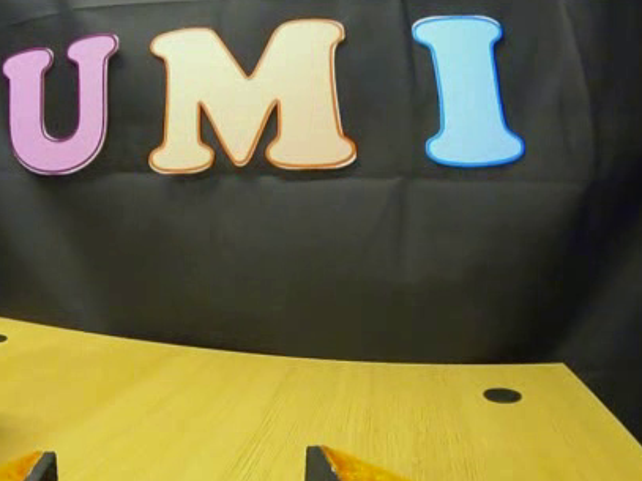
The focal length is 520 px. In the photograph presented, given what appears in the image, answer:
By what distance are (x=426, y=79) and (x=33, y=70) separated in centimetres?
74.0

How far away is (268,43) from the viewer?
811 millimetres

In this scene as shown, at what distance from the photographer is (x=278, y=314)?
852mm

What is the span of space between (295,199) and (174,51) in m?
0.365

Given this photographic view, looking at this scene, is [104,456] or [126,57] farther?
[126,57]

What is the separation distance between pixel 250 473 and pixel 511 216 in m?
0.579

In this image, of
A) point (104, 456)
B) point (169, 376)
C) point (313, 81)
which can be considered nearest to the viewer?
point (104, 456)

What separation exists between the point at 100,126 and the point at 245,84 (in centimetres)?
28.4

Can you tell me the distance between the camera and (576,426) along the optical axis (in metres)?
0.570

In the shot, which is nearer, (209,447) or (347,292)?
(209,447)

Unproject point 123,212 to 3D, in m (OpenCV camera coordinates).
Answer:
(-0.346, -0.062, 0.871)

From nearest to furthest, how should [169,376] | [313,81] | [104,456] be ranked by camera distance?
[104,456], [169,376], [313,81]

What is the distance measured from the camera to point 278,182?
2.722 feet

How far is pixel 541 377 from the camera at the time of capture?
0.761m

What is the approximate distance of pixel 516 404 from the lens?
651 millimetres

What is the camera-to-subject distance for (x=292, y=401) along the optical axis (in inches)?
25.57

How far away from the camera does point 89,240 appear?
88.5 centimetres

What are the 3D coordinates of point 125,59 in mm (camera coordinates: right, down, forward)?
(-333, -383, 843)

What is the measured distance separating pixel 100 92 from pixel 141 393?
615 mm

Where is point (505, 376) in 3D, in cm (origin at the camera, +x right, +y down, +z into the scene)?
(31.0, 23.2, 77.3)

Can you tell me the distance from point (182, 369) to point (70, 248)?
370mm

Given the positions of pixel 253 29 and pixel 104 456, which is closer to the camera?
pixel 104 456

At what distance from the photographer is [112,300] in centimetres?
89.2
